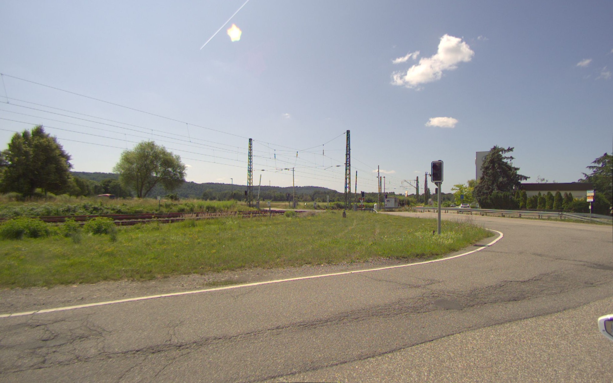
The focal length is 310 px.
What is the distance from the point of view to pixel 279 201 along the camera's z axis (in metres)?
72.3

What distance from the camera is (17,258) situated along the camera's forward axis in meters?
6.84

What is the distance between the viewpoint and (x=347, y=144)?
145ft

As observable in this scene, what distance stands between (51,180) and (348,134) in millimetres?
35825

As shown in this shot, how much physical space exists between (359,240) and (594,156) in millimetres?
67319

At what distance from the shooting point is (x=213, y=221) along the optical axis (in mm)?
22231

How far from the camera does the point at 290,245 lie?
975 centimetres

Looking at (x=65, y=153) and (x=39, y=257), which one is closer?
(x=39, y=257)

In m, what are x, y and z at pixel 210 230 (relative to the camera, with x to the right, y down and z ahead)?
(-5.39, 1.91, 17.18)

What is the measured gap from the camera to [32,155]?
33.9 m

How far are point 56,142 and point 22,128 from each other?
329 centimetres

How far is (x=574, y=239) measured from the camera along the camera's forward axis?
37.3ft

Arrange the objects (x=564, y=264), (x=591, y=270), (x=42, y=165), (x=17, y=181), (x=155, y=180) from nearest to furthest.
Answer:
1. (x=591, y=270)
2. (x=564, y=264)
3. (x=17, y=181)
4. (x=42, y=165)
5. (x=155, y=180)

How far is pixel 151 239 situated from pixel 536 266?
485 inches

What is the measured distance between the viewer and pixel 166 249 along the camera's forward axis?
29.3ft

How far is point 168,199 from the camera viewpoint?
38937mm

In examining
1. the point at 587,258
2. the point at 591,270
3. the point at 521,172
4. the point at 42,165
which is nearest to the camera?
the point at 591,270

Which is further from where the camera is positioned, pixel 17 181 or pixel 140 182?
pixel 140 182

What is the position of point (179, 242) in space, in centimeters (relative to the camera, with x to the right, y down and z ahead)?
(-439, 158, 1067)

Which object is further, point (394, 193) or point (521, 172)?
point (394, 193)

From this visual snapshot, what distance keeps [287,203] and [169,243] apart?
5468 cm

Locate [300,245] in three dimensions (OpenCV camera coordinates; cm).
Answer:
(-25, 152, 962)

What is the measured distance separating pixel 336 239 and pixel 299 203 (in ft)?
177
